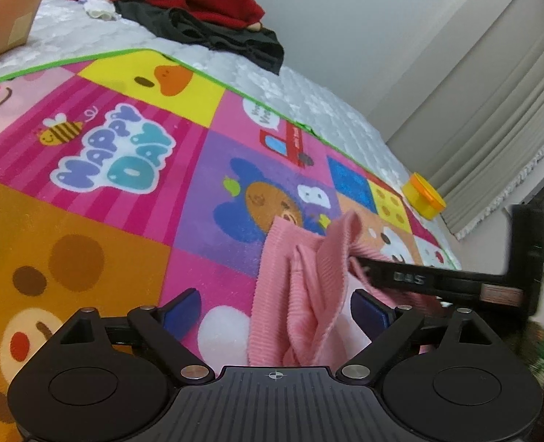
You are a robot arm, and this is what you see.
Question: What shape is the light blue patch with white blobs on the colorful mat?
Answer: It is a rounded, irregular, cloud-like shape.

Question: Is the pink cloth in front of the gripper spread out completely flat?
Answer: No, it's folded and bunched up.

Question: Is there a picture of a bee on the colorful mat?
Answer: Yes, there is.

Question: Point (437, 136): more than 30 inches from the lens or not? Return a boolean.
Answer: true

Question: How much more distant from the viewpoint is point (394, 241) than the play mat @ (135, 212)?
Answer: 8.7 inches

